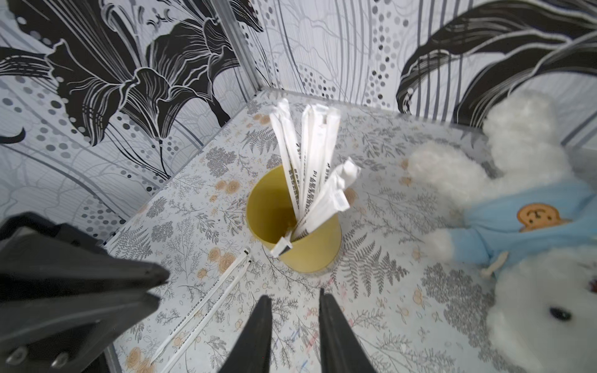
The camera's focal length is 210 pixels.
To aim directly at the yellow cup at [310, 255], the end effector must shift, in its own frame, down.
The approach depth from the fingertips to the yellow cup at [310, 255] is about 0.138 meters.
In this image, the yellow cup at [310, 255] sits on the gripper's right.
